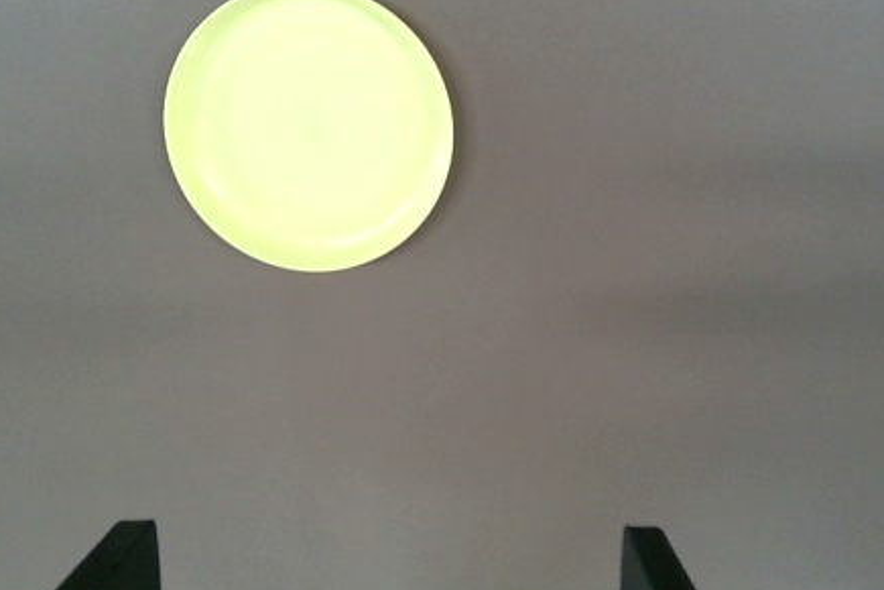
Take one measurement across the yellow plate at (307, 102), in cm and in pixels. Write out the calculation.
True size: about 18.4 cm
Opposite edges: (165, 126), (452, 126)
Apparent size = 452 - 165 = 287 px
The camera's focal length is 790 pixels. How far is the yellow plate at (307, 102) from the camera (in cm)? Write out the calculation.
Depth = focal length * true size / apparent size = 790 * 18.4 / 287 = 50.6 cm
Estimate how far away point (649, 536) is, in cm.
13.8
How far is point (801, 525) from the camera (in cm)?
60.1
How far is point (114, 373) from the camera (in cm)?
57.7
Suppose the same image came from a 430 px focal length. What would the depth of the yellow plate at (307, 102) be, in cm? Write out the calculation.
Depth = focal length * true size / apparent size = 430 * 18.4 / 287 = 27.6 cm
